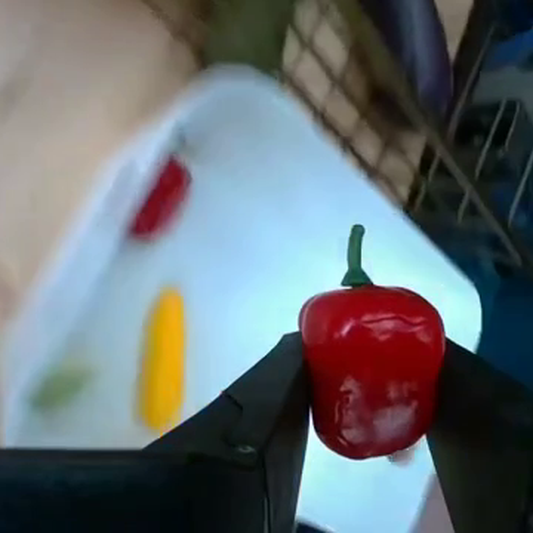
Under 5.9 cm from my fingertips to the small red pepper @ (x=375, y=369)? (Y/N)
Y
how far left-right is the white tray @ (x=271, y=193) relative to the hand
2.9 cm to the left
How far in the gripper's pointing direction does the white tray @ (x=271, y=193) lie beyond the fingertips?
about 15.0 cm
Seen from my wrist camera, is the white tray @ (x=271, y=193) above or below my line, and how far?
0.9 cm up
